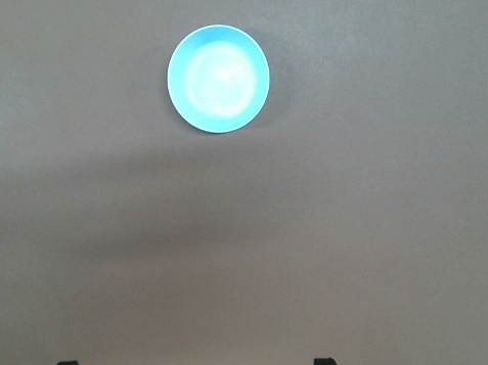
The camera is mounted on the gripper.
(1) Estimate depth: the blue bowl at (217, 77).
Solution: 0.496 m
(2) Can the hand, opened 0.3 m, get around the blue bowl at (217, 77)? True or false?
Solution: true
